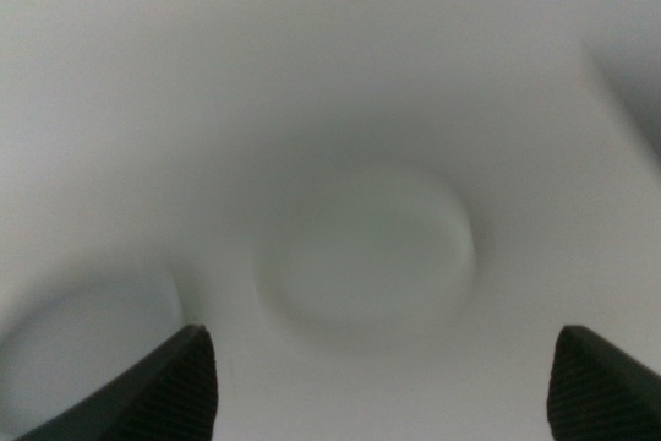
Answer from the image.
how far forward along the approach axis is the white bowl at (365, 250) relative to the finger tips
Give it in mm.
356 millimeters
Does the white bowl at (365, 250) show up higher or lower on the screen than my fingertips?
higher
